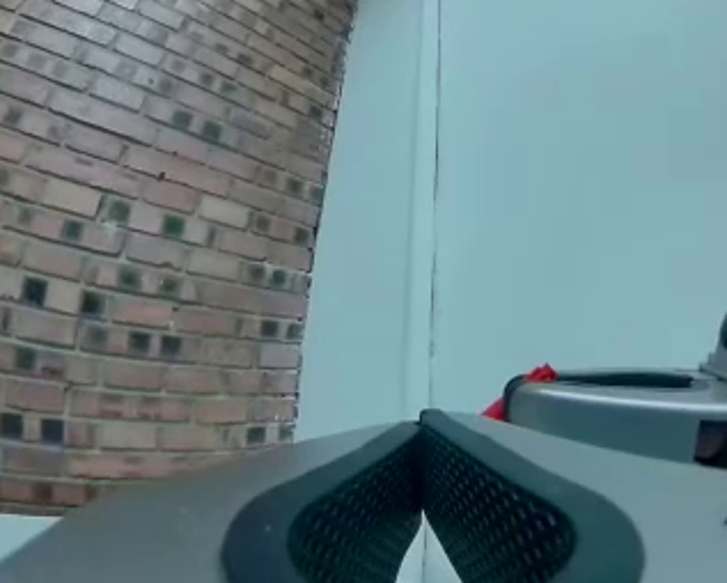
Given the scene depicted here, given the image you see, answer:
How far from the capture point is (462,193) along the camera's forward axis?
54.4 cm

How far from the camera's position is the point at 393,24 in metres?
0.820

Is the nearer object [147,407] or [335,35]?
[147,407]

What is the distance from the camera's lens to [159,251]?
662mm

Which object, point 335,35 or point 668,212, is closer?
point 668,212

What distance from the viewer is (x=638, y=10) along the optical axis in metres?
0.318

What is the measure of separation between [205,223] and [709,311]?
0.858m

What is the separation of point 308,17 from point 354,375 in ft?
3.463

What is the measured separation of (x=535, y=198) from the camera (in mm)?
437

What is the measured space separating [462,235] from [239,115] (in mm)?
622

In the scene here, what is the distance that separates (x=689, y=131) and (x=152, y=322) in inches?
36.19

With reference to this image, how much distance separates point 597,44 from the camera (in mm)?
374

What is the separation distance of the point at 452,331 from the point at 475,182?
0.245m

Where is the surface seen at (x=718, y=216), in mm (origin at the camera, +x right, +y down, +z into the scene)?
(380, -72, 252)

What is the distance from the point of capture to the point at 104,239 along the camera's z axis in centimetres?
59.6

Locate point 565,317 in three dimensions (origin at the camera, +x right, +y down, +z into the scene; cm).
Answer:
(24.7, 3.7, 38.3)

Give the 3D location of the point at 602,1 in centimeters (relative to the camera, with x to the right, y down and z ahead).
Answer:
(37.7, -47.3, 36.5)

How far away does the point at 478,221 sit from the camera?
510 mm

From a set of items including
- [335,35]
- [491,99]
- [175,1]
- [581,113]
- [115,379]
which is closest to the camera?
[581,113]

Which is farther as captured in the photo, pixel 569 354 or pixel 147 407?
pixel 147 407

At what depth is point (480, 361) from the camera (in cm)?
46.8

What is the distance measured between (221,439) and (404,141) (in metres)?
0.744

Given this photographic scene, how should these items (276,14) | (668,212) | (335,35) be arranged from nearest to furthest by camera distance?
(668,212) → (276,14) → (335,35)
